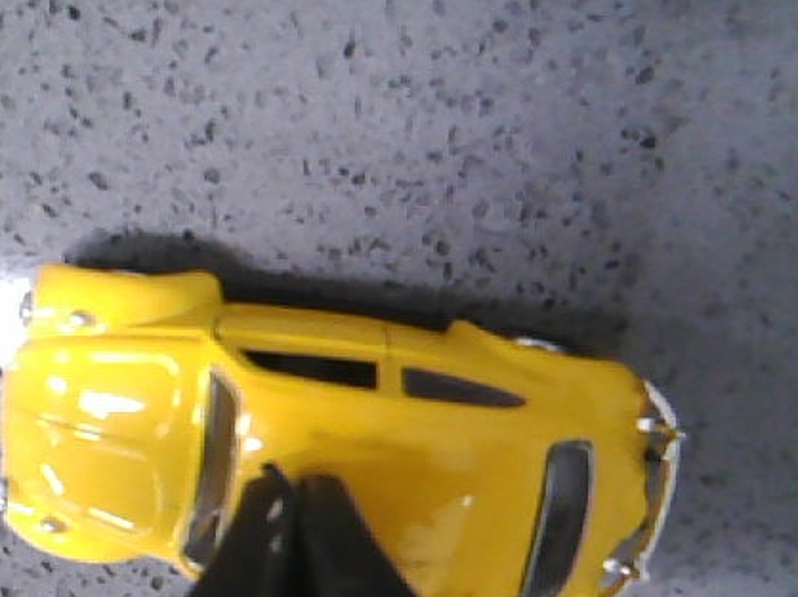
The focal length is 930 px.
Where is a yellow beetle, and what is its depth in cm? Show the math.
Location: (506, 466)
Edges: (3, 390), (663, 513)
Apparent size = √((663 − 3)² + (513 − 390)²) = 671 px
Real size ≈ 10.4 cm
Depth = focal length × real size ÷ apparent size = 930 × 10.4 ÷ 671 = 14.4 cm
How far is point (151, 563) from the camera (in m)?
0.17
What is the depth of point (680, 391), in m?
0.17
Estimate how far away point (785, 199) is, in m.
0.16
